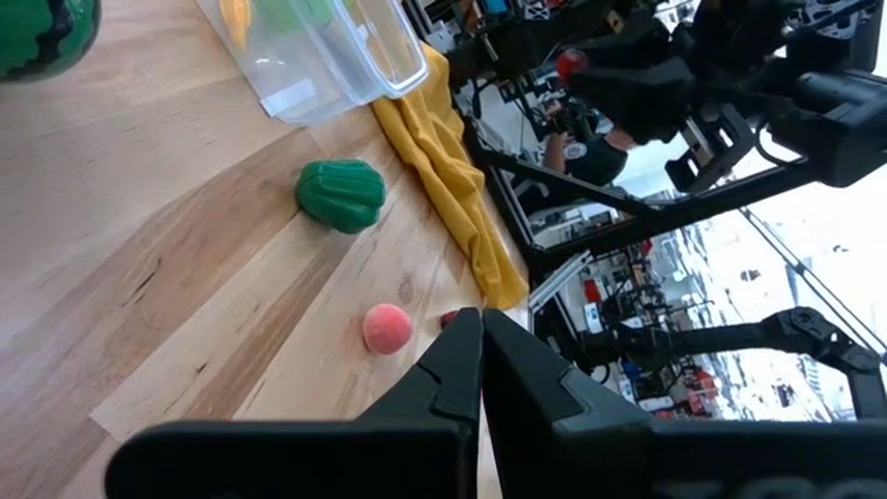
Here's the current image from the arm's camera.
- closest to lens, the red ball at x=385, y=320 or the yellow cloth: the red ball
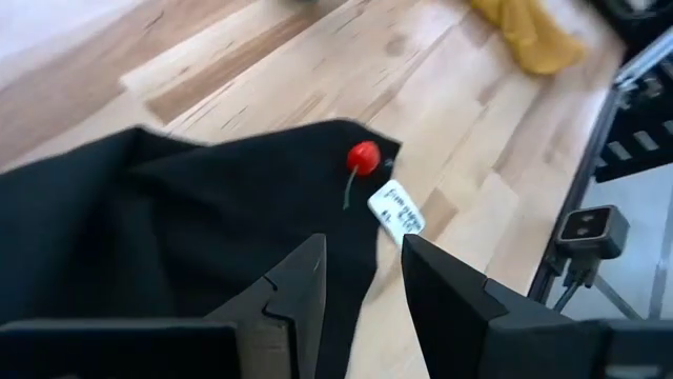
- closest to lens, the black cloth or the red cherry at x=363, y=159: the black cloth
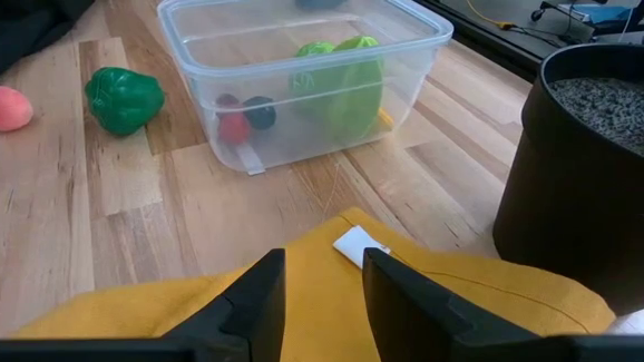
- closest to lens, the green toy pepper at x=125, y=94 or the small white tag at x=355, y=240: the small white tag
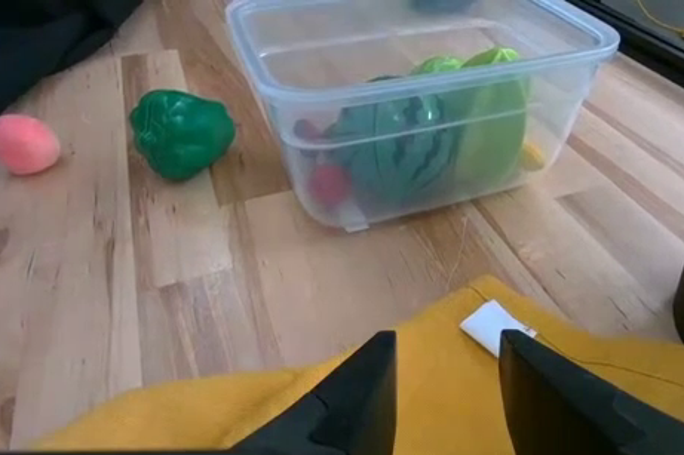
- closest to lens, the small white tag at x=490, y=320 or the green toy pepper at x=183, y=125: the small white tag
